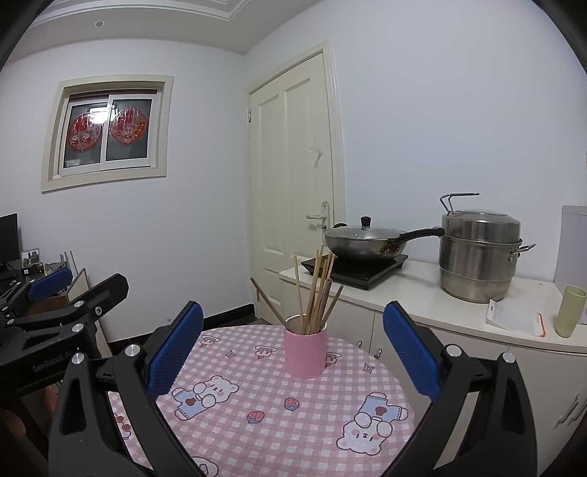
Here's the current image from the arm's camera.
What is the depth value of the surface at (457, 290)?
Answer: 49.3 cm
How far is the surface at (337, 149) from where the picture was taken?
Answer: 112.3 cm
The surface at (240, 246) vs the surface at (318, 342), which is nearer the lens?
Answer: the surface at (318, 342)
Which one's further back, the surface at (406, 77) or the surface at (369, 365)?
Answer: the surface at (406, 77)
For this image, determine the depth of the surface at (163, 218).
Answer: 144.6 cm
